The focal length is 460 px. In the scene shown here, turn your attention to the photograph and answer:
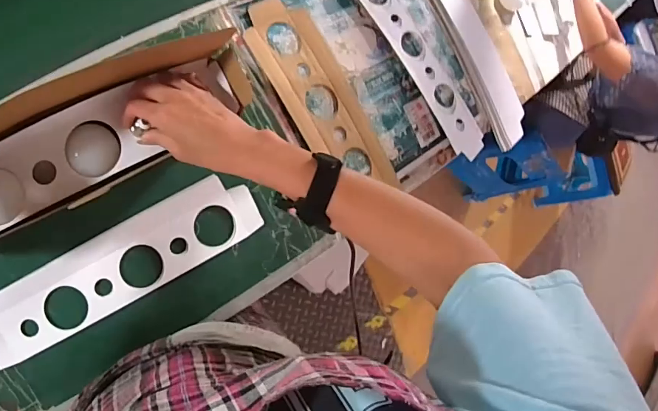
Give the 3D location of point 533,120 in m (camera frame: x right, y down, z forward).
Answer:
(0.676, -0.271, 1.346)

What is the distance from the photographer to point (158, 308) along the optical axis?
557 millimetres

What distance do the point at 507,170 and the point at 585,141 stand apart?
0.423 metres

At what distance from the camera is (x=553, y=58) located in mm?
1117

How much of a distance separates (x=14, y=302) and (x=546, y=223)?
2439mm

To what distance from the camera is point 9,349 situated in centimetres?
44.8

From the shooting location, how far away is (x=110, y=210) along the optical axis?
529 millimetres

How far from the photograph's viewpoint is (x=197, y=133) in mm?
396

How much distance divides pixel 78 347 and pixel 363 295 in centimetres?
120.1

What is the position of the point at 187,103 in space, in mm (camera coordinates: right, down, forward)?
(-125, -95, 394)

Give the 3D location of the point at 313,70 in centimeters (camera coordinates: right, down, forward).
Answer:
(-1.6, -21.0, 69.9)

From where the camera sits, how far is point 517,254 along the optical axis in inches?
83.81

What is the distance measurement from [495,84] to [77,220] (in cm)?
84.4

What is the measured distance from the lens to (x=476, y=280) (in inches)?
12.53

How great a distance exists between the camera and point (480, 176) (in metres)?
1.655

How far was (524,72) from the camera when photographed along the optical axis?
1023 millimetres
